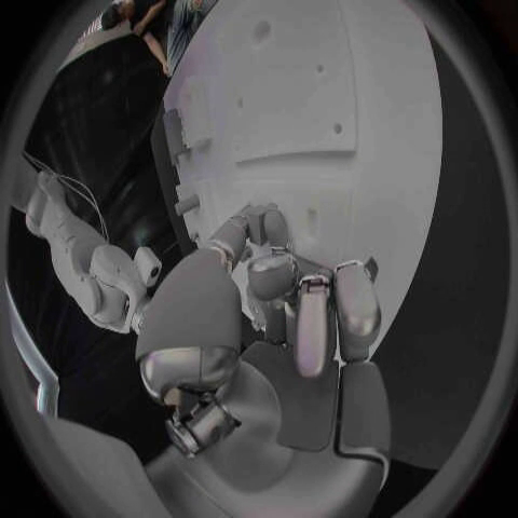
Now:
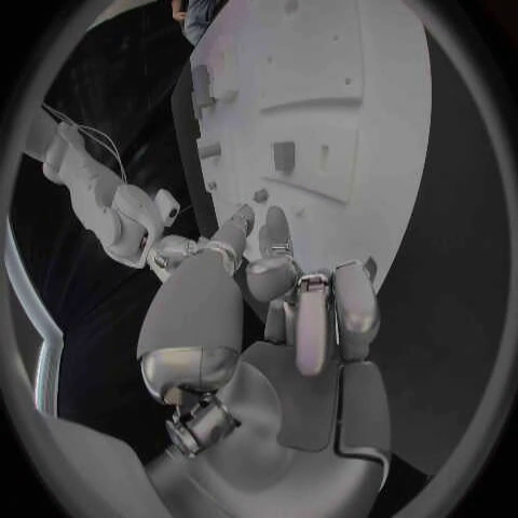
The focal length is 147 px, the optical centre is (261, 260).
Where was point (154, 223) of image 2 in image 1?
[135, 288]
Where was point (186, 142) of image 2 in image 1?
[168, 186]
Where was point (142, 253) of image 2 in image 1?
[126, 317]
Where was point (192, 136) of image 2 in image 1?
[173, 181]
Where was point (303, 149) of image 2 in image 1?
[287, 211]
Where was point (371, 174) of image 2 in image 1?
[367, 236]
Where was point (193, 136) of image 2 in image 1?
[173, 182]
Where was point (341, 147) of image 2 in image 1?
[332, 210]
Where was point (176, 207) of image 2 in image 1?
[158, 265]
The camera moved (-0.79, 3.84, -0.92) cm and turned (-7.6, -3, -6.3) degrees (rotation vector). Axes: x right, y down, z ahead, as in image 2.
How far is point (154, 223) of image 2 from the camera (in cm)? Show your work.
Same point in image 1: (135, 288)
Lens distortion: too large to triangulate
Estimated depth ≈ 21.5 cm
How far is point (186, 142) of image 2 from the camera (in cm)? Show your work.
Same point in image 1: (168, 186)
Lens distortion: too large to triangulate
Estimated depth ≈ 38.4 cm
